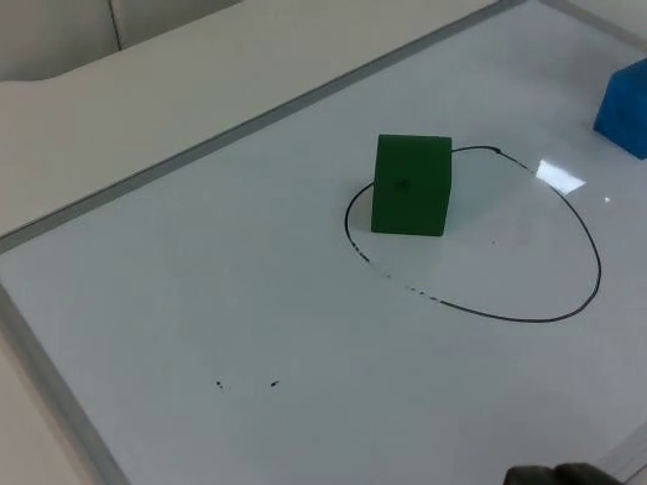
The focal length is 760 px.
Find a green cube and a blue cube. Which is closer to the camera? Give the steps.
Green cube: at (415, 163), depth ≈ 50.4 cm
Blue cube: at (620, 123), depth ≈ 57.8 cm
Depths: 50.4 < 57.8
Closer to the camera: green cube
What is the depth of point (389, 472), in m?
0.418
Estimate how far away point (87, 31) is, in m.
0.734
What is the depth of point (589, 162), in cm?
57.4
